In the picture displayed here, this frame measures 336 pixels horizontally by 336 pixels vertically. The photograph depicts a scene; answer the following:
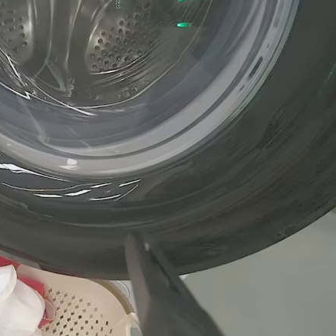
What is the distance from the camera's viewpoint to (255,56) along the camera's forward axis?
0.407 meters

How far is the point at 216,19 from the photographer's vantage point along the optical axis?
16.34 inches

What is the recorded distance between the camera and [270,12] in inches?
15.54

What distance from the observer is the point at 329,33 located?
37.3 cm

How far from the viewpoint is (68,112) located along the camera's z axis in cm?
43.9

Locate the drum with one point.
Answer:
[90, 31]

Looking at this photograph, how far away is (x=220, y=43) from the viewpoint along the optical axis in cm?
42.1

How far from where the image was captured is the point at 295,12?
0.385m

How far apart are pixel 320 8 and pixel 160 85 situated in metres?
0.158

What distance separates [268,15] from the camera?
39.6cm

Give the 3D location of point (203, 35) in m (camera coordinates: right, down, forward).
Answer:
(0.033, -0.136, 0.424)

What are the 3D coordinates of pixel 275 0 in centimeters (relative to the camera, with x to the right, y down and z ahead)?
(9.3, -15.1, 39.0)
